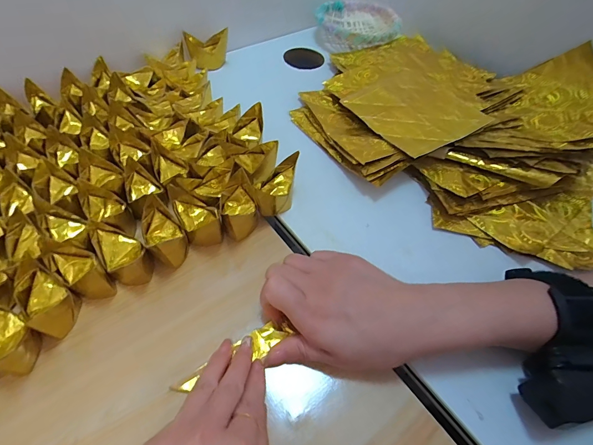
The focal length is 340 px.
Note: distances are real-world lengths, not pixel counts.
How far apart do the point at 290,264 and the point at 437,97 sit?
0.910 ft

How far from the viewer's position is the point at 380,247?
32.2 centimetres

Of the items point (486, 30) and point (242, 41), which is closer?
point (486, 30)

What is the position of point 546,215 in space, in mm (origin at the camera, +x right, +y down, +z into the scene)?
(249, -7, 341)

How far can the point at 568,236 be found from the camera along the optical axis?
33.1 cm

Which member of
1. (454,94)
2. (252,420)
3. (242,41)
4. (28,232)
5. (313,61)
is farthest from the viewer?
(242,41)

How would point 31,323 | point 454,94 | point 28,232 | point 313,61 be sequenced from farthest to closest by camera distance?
point 313,61 > point 454,94 > point 28,232 > point 31,323

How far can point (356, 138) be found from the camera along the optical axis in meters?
0.38

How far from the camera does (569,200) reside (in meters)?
0.35

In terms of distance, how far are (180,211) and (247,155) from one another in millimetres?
92

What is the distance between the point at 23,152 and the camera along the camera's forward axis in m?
0.33

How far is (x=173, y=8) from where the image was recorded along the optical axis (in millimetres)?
679

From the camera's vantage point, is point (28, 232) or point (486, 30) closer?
point (28, 232)

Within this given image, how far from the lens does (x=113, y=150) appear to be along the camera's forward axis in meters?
0.34

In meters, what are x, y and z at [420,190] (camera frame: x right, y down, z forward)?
(0.131, -0.034, 0.363)

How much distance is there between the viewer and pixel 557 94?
399 millimetres

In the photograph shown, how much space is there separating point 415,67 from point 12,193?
0.47 metres

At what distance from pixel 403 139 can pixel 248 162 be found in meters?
0.17

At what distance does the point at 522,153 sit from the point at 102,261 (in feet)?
1.34

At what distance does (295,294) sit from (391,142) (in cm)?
21.0

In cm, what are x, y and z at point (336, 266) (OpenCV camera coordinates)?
(3.2, 3.4, 26.9)

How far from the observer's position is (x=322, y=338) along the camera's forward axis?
9.34 inches
